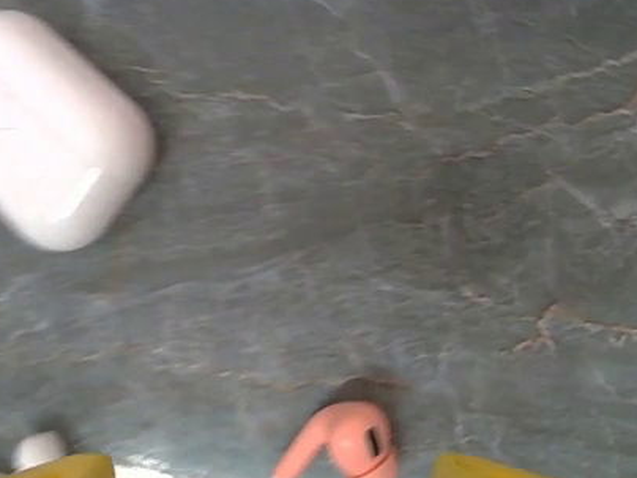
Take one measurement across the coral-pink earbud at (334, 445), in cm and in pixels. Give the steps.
Actual size ≈ 2.5 cm
Edges: (293, 441), (395, 452)
Size in pixels = √((395 − 293)² + (452 − 441)²) = 103 px
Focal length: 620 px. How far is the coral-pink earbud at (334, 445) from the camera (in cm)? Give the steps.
Depth = focal length × actual size / size in pixels = 620 × 2.5 / 103 = 15.0 cm
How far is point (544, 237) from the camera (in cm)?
13.4
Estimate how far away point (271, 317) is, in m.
0.154
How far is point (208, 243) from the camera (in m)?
0.158
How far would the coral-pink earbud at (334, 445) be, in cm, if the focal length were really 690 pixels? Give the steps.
Depth = focal length × actual size / size in pixels = 690 × 2.5 / 103 = 16.7 cm
